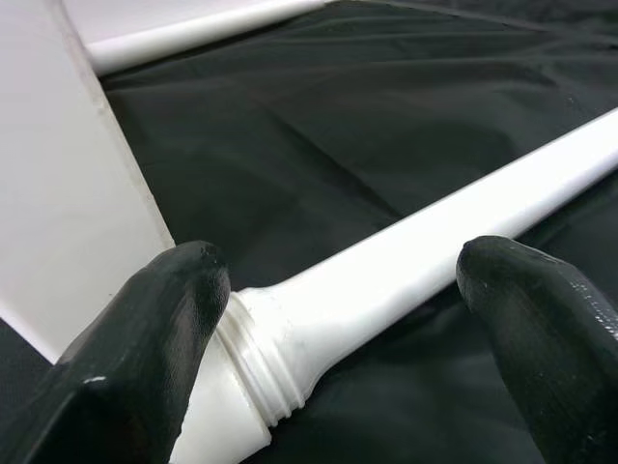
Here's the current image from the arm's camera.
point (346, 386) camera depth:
14.9 centimetres
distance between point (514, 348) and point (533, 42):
43.4 centimetres
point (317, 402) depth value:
14.5 centimetres
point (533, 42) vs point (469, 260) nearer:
Point (469, 260)
